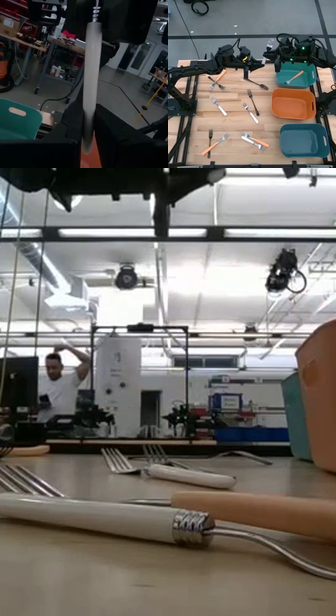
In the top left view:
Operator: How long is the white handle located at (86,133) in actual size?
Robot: about 8.5 cm
